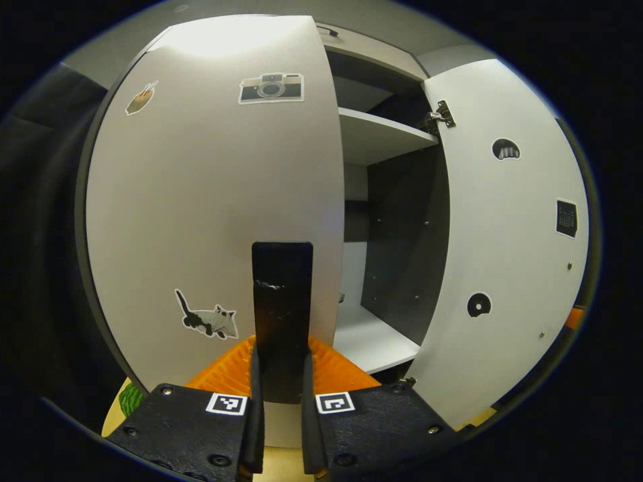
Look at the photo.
1. Between the pale floor panel near (370, 342) and the cat sticker near (208, 318), what's closest to the camera?
cat sticker
2. The surface at (390, 231) from the pale floor panel near (370, 342), distance? (in meters)
0.279
3. Looking at this photo, what's the depth of the pale shelf near (380, 136)? (in meters)
0.328
4. What's the length of the vector from the pale shelf near (380, 136) to the dark side wall near (404, 254)? (in meters)
0.267
